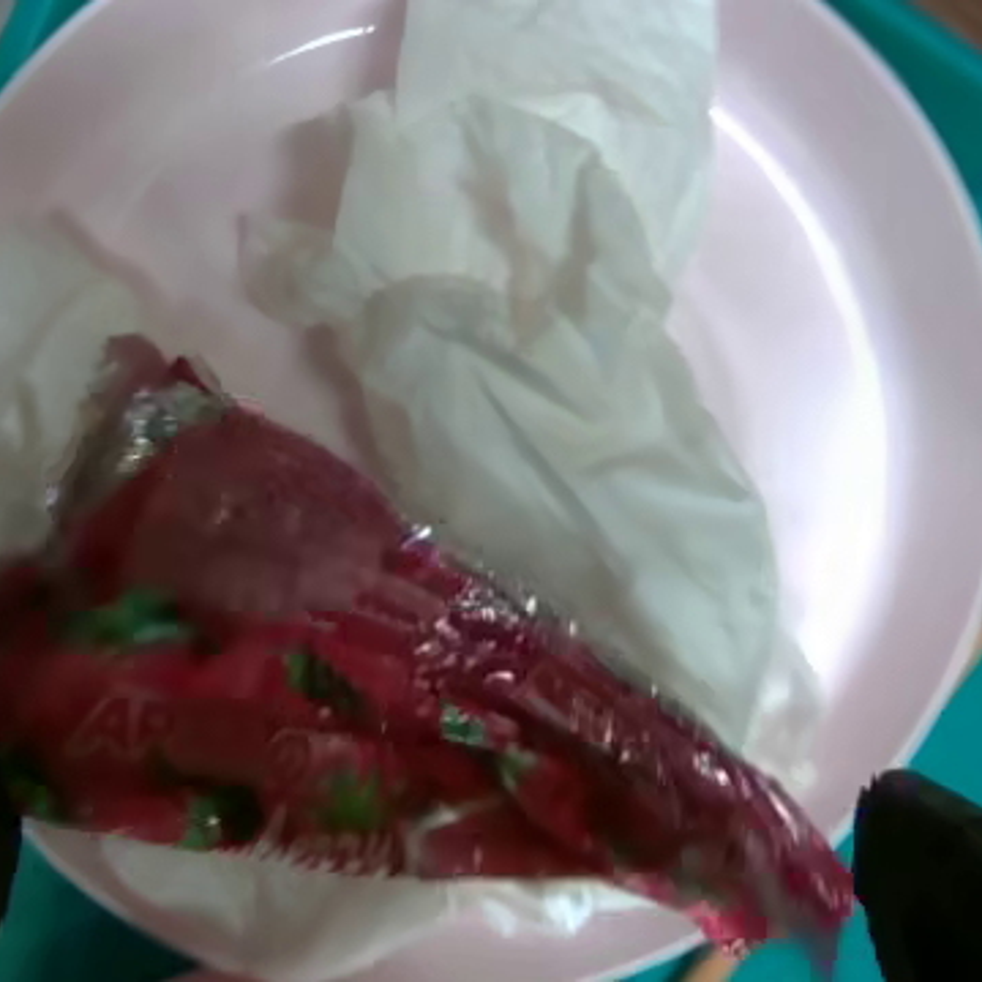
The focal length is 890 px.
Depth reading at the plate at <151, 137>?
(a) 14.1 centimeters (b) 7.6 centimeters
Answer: a
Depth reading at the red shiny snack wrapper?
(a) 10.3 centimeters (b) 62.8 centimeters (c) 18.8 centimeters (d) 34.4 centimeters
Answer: a
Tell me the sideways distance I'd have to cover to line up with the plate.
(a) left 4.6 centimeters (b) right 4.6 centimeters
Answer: a
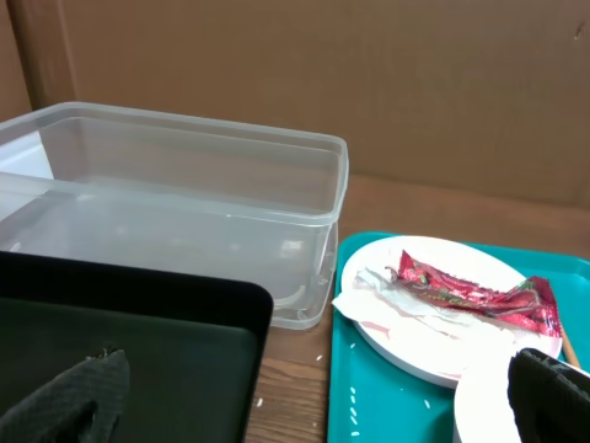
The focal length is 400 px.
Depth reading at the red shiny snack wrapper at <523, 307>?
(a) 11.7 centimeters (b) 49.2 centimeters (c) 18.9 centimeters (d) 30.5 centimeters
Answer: d
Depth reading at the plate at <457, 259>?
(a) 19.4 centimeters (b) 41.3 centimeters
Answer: b
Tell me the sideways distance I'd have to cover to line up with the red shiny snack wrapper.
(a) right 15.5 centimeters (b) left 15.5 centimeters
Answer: a
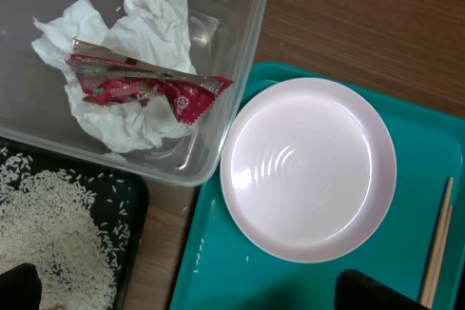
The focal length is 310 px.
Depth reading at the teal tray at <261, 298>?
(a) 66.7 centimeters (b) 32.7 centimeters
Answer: b
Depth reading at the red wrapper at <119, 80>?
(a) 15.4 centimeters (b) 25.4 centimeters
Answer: b
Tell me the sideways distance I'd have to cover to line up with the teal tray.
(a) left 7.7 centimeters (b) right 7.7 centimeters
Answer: b
